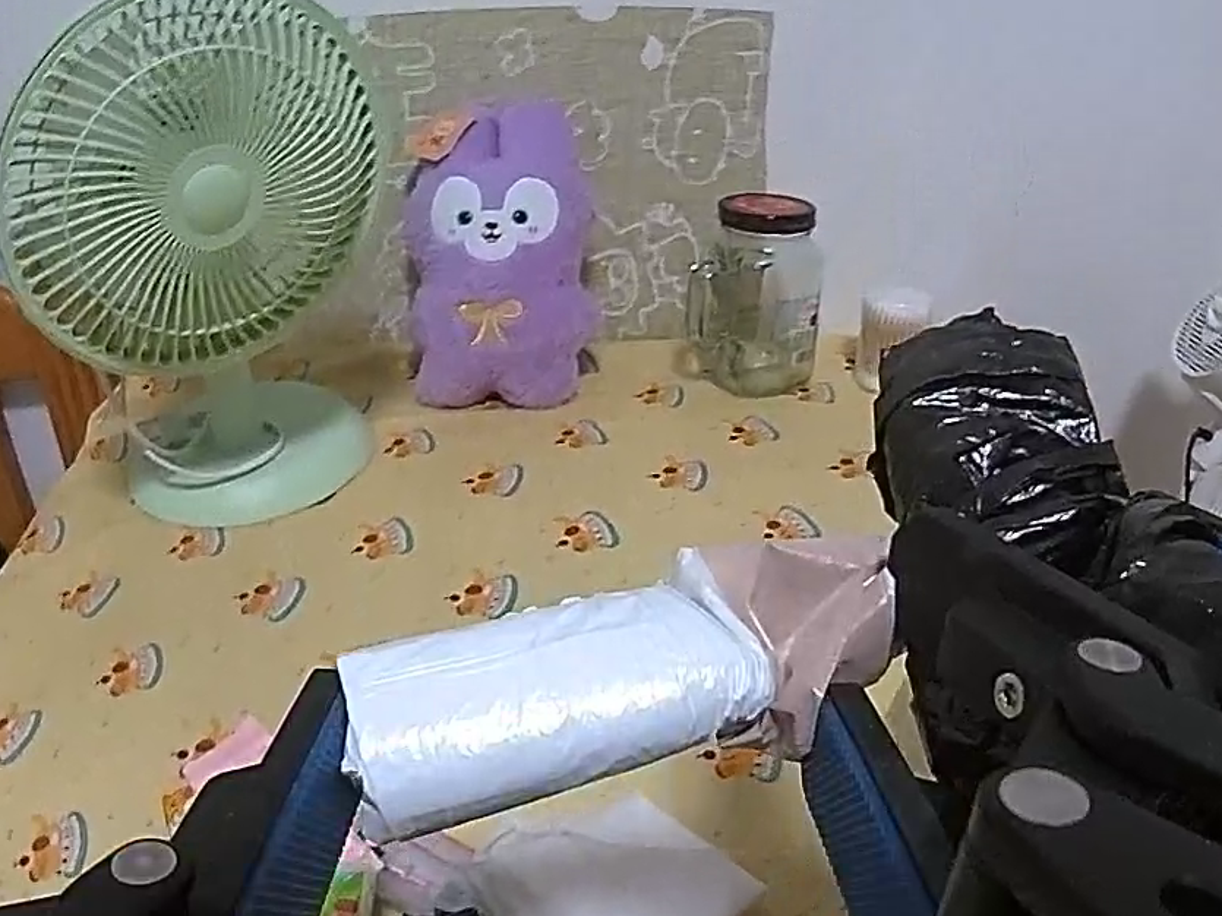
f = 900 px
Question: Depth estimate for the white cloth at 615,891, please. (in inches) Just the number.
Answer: 10.4

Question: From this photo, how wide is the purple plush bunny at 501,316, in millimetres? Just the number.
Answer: 120

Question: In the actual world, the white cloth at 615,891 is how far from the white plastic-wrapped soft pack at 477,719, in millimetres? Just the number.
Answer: 195

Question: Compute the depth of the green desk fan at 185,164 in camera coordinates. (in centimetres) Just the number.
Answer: 37.9

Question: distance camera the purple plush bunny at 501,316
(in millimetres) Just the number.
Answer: 619

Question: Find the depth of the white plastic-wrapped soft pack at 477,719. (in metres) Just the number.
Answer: 0.103

